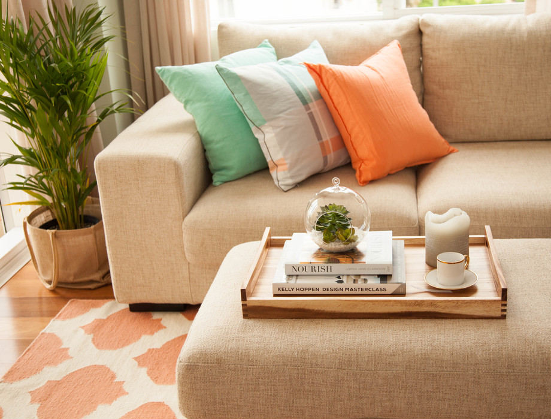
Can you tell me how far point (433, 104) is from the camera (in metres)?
2.43

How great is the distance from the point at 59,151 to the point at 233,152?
26.5 inches

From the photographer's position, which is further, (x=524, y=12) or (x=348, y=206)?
(x=524, y=12)

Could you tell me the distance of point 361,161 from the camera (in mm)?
2101

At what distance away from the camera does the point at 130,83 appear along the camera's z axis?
10.3 ft

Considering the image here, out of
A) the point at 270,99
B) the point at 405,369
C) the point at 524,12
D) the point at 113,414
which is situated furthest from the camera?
the point at 524,12

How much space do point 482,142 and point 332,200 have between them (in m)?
1.26

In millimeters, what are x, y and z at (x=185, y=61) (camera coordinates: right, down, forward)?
(-456, -754, 3040)

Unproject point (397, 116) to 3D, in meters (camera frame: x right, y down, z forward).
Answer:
(0.44, -0.33, 2.13)

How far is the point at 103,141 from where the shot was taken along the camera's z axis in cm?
294

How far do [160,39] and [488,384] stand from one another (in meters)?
2.38

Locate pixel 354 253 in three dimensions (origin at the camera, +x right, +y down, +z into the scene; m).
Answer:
(0.18, 0.10, 1.37)

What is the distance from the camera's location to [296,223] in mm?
1918

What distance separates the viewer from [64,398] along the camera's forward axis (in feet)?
5.78

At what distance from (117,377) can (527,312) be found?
1208 millimetres

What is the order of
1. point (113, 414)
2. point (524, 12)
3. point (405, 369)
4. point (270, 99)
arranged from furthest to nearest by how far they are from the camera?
point (524, 12) → point (270, 99) → point (113, 414) → point (405, 369)

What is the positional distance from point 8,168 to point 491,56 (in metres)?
2.20

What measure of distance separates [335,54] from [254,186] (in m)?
0.72

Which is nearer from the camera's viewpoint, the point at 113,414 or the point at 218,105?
the point at 113,414

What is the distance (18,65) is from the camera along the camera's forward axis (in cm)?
209

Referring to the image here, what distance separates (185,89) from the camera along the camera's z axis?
85.1 inches

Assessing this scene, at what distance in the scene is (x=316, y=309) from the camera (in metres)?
1.30

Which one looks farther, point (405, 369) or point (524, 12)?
point (524, 12)
